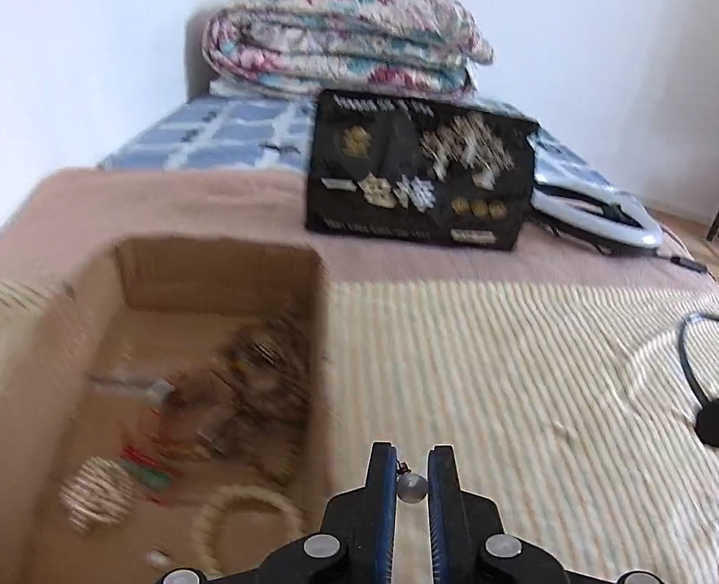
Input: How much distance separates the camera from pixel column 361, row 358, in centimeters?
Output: Approx. 31.7 centimeters.
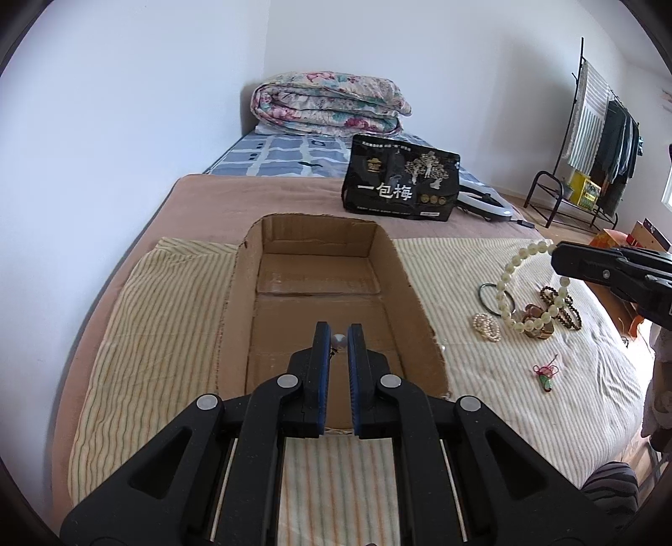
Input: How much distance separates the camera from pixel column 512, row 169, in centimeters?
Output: Approx. 173.2 centimeters.
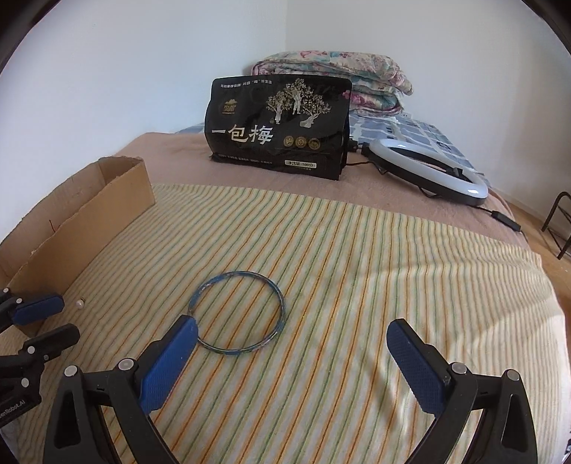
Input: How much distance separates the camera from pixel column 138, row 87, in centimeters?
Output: Approx. 48.9 centimeters.
